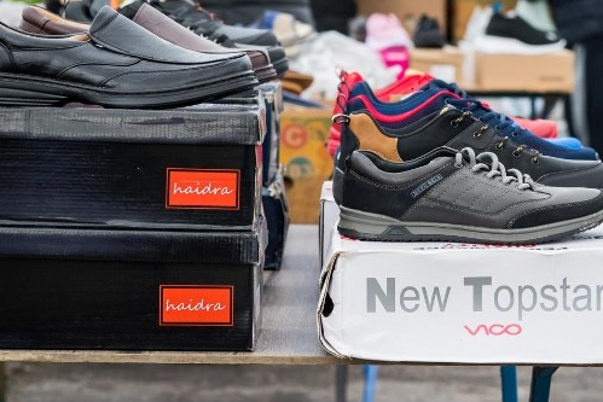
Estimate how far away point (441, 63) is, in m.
5.898
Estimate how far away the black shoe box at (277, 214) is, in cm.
316.0
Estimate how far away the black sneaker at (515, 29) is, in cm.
599.2
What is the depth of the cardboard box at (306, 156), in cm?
428.5
